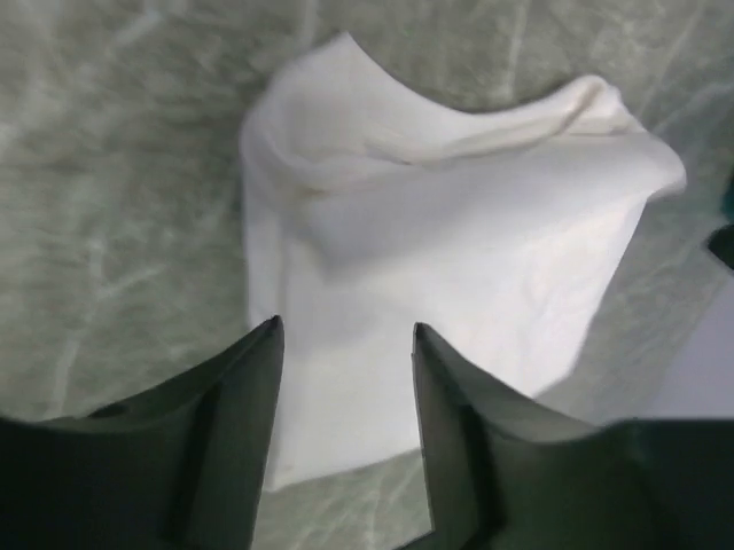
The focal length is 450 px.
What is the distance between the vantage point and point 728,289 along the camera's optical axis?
60.9 cm

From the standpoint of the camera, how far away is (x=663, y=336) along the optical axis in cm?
57.2

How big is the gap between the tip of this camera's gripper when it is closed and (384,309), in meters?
0.07

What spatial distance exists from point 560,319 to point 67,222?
0.28m

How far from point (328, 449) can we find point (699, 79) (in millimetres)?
352

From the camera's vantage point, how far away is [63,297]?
16.9cm

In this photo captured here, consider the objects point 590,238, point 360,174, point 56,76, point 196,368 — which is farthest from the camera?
point 590,238

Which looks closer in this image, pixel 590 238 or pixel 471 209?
pixel 471 209

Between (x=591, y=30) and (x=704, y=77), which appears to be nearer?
(x=591, y=30)

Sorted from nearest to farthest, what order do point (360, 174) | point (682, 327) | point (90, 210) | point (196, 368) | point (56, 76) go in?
point (196, 368)
point (56, 76)
point (90, 210)
point (360, 174)
point (682, 327)

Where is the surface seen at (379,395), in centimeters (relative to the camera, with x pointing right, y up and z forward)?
(0.7, -6.2, 23.6)

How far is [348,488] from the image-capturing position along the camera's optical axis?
1.163ft

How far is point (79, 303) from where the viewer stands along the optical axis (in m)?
0.17

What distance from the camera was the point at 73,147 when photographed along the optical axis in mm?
147

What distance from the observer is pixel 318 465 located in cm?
24.0

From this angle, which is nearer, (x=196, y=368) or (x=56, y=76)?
(x=196, y=368)

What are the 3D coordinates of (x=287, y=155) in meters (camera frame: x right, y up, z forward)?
(-0.032, 0.051, 0.186)

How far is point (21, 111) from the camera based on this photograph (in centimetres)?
13.5

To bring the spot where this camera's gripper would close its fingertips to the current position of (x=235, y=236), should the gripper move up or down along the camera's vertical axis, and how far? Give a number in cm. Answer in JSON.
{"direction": "up", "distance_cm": 3.5}

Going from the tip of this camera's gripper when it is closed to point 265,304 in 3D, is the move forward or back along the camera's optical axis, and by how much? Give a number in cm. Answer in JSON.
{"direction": "forward", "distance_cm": 6.8}

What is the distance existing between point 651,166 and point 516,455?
0.27 meters

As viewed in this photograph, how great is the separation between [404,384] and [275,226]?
0.11 metres

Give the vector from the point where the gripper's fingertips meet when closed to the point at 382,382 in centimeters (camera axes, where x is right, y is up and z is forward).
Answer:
(1.5, -3.6, 8.3)

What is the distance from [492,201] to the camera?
223 mm

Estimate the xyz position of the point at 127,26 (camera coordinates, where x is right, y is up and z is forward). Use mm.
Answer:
(-74, 78, 138)

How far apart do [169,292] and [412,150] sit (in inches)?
5.08

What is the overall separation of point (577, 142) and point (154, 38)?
222mm
